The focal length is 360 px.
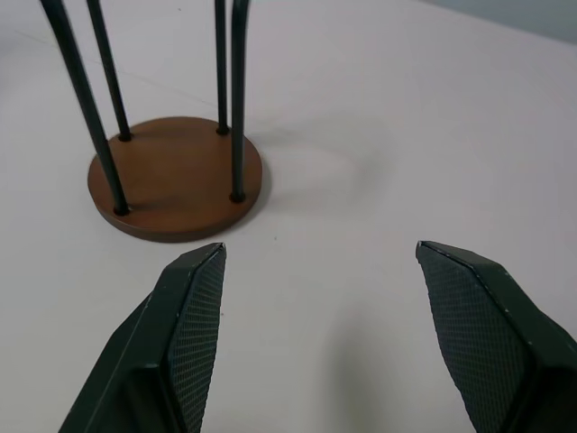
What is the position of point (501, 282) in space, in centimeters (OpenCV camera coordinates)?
(4.4, 1.3, 7.2)

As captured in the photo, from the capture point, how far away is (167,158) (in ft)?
0.793

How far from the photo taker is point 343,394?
0.516 ft

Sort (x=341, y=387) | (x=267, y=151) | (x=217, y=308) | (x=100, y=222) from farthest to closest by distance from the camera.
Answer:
1. (x=267, y=151)
2. (x=100, y=222)
3. (x=341, y=387)
4. (x=217, y=308)

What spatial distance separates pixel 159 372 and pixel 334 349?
12.6 cm

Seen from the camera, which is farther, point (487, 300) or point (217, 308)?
point (217, 308)

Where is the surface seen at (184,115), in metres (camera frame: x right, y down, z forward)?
(-0.082, -0.084, 0.292)

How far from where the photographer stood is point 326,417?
0.495ft

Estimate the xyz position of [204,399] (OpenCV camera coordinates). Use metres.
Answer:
(-0.017, 0.040, 0.077)

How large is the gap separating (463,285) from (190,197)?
0.578 ft

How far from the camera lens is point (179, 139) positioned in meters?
0.256

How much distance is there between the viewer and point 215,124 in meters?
0.270

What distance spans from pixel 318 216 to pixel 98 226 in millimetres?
135

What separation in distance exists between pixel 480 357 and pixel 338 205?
0.577 ft

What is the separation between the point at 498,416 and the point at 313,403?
0.102 meters

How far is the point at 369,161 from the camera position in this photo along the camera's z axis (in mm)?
274

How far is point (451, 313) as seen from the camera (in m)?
0.083

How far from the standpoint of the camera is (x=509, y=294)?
2.71 inches

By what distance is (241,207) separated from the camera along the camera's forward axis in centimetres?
22.0

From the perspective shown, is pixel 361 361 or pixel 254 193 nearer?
pixel 361 361

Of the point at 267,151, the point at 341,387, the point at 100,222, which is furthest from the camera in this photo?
the point at 267,151

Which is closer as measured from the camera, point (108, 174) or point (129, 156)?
point (108, 174)
